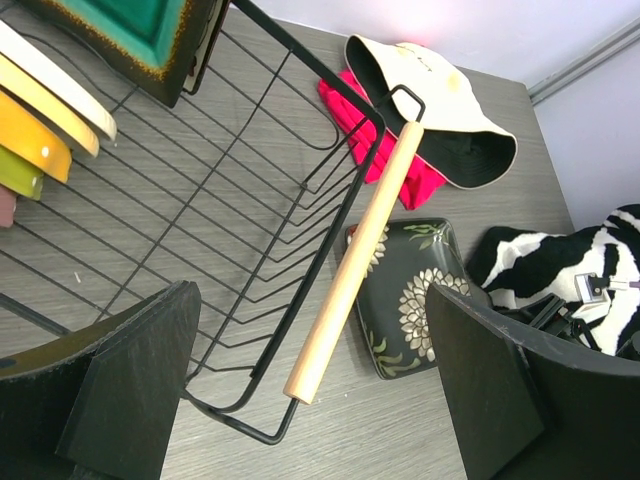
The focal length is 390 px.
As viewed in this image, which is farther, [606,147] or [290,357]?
[606,147]

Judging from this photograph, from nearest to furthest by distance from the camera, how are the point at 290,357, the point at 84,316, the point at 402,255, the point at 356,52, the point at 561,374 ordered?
the point at 561,374 < the point at 84,316 < the point at 290,357 < the point at 402,255 < the point at 356,52

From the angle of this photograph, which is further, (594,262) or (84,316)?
(594,262)

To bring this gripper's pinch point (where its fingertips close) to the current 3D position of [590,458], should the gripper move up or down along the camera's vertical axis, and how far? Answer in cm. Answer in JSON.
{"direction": "down", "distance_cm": 1.7}

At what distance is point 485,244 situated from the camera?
0.614 meters

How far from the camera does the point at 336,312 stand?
0.820 feet

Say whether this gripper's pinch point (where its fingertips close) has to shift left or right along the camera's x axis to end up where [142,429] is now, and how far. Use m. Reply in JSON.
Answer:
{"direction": "left", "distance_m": 0.043}

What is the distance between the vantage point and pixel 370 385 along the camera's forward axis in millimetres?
467

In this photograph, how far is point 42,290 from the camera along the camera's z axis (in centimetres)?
33.8

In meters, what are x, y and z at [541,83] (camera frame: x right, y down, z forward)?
(0.490, -0.353, 0.864)

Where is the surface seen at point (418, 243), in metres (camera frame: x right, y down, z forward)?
(0.138, 0.002, 0.556)

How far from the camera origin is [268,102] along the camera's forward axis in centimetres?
51.8

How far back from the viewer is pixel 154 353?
108 mm

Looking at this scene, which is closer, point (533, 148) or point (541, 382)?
point (541, 382)

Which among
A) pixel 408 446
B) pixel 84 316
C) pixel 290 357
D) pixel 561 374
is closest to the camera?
pixel 561 374

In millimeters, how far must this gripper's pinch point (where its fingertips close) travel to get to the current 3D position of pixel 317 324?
103

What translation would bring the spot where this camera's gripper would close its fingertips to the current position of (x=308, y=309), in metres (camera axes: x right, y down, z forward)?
(-0.011, 0.060, 0.309)

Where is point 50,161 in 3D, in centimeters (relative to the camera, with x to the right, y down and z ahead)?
(-18.5, -5.5, 26.5)

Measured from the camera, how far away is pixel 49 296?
1.113 ft

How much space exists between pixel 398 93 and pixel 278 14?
20.8 centimetres

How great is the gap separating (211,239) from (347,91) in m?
0.209

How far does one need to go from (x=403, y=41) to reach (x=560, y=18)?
283mm

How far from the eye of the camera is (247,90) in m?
0.509

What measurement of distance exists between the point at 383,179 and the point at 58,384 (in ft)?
0.878

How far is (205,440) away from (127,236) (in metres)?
0.210

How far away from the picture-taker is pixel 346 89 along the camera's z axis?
381 mm

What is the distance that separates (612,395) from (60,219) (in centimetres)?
41.7
